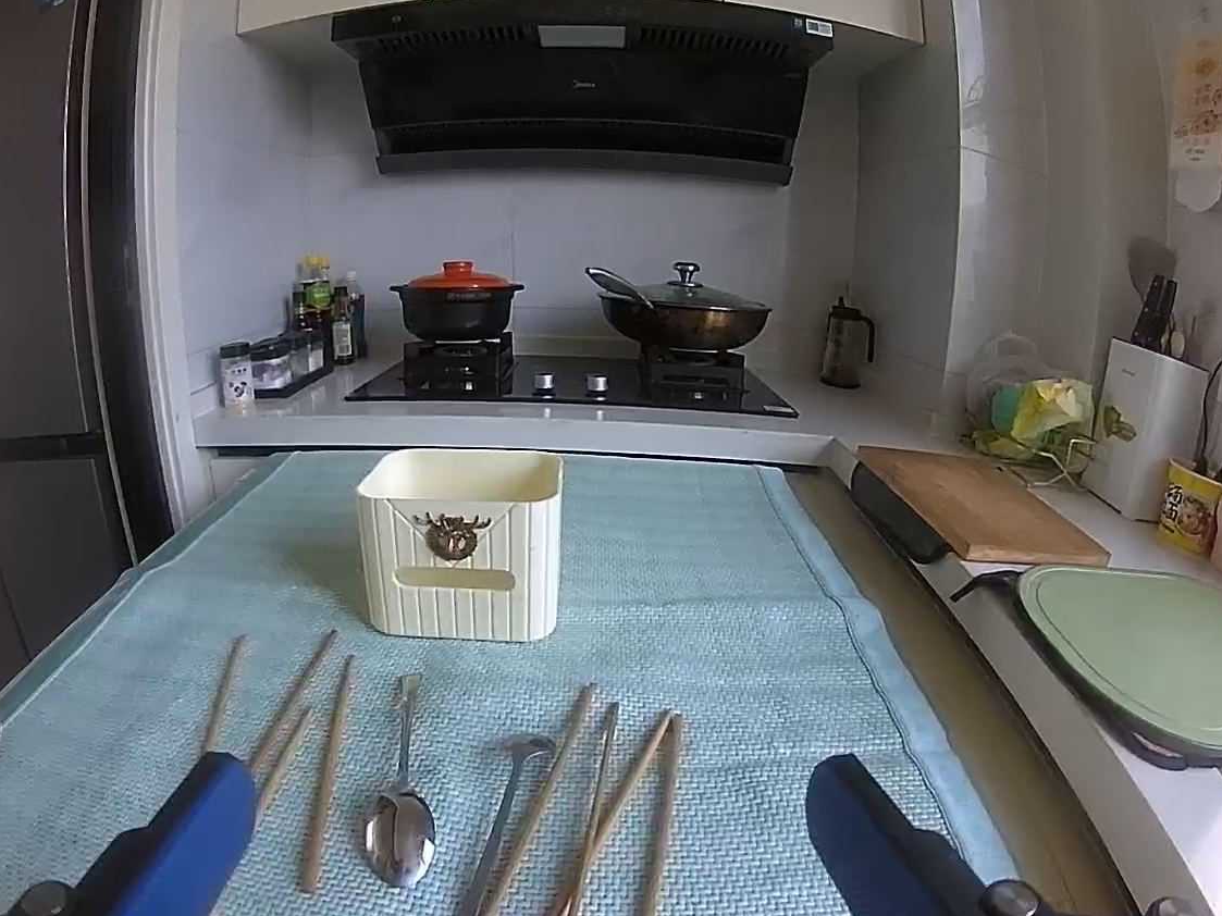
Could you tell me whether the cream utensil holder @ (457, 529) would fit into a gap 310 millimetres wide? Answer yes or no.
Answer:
yes
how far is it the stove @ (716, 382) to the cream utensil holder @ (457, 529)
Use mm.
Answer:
about 778 millimetres
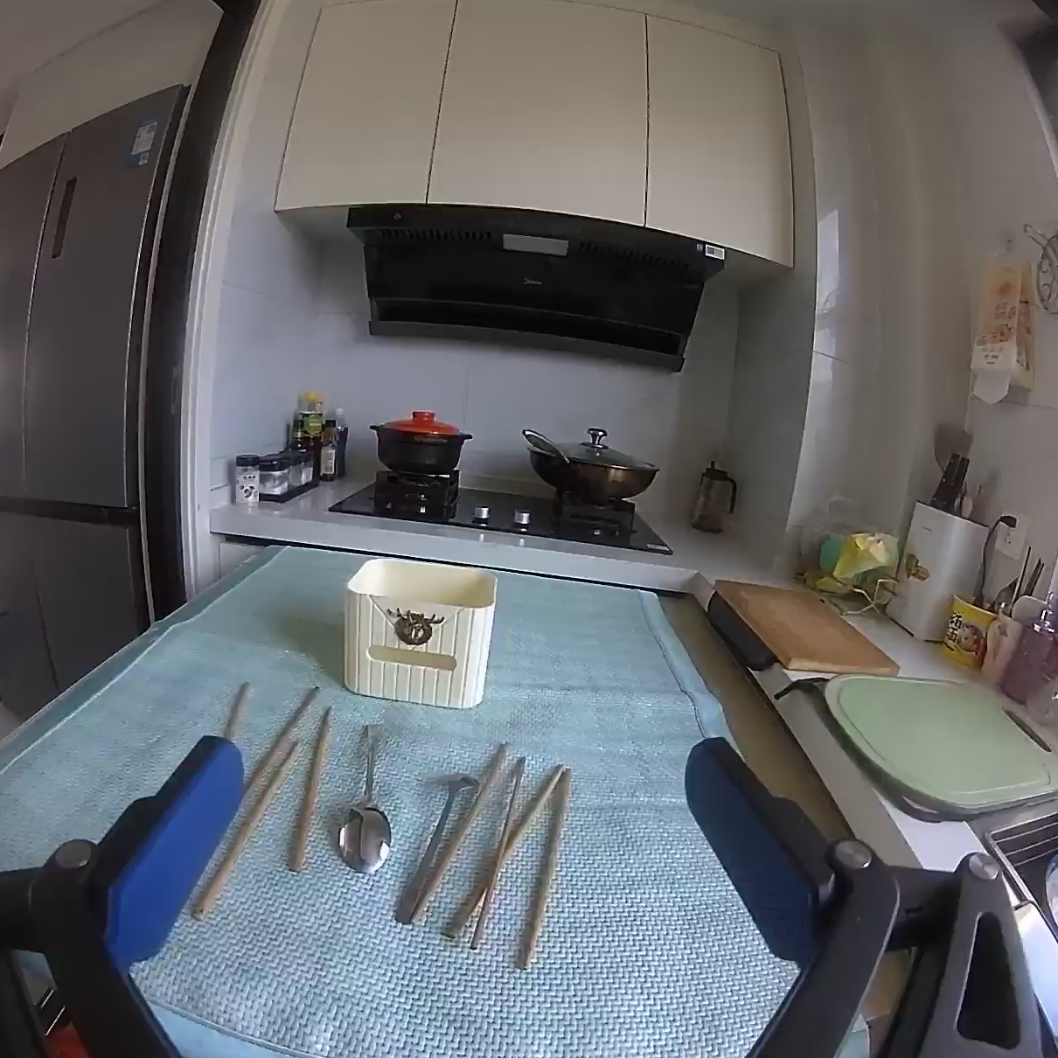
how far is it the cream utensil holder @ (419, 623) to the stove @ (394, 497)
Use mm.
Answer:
about 740 millimetres
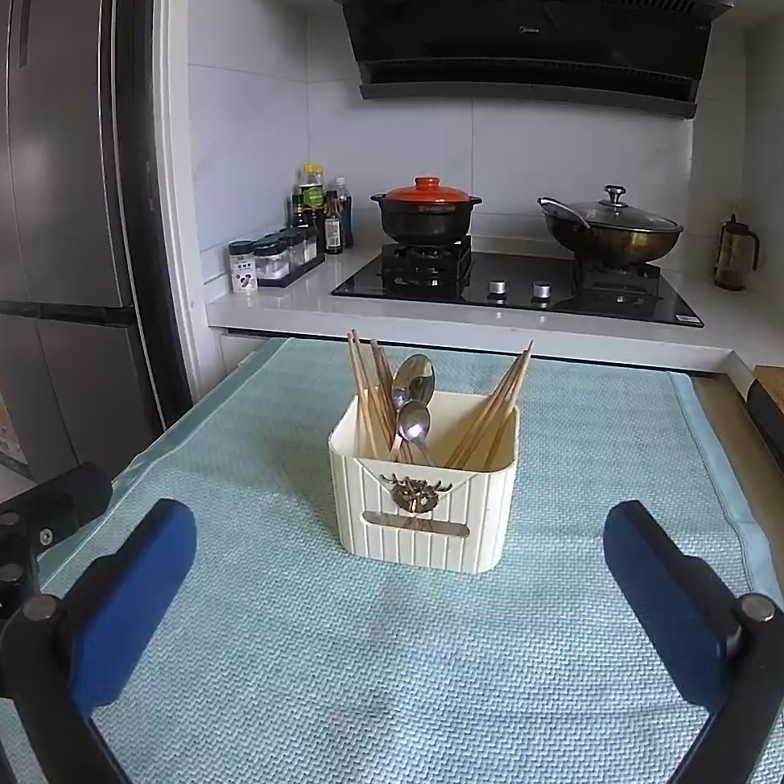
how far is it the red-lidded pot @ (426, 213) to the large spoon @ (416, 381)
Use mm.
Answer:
about 639 millimetres
